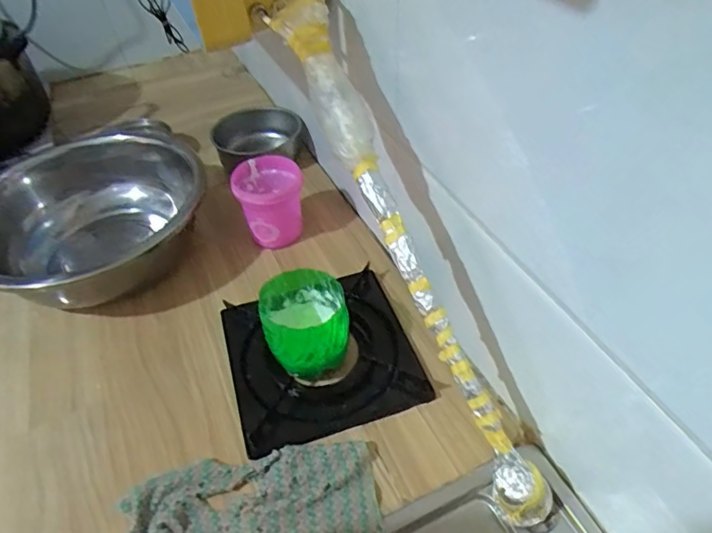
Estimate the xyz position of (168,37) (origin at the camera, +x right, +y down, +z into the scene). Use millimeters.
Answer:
(-370, -454, 1015)

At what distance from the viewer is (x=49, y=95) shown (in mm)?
996

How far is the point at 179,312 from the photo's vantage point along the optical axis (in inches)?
26.00

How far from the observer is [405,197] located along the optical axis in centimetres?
55.2

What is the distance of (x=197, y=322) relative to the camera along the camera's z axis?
0.650 m

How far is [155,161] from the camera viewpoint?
902 mm

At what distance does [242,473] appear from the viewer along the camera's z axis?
508 millimetres

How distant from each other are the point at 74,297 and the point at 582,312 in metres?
0.607

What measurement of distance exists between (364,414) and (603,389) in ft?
0.780

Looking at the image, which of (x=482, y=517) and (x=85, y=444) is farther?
(x=85, y=444)

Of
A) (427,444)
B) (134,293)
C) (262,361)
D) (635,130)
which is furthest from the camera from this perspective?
(134,293)

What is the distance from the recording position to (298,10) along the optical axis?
1.695ft

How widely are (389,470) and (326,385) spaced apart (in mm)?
116

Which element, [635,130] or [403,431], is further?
[403,431]

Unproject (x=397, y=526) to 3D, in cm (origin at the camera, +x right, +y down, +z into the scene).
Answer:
(3.8, 23.8, 46.8)

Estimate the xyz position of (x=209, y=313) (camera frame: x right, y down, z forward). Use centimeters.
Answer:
(-18.8, 6.0, 65.4)

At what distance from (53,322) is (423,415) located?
0.496m

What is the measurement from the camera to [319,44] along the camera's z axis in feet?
1.655

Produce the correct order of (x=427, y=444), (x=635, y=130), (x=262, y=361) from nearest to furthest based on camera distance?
(x=635, y=130) → (x=427, y=444) → (x=262, y=361)

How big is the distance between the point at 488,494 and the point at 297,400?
0.709ft

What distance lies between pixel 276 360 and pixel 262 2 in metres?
0.397

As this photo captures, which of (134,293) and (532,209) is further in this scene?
(134,293)

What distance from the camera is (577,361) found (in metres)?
0.497
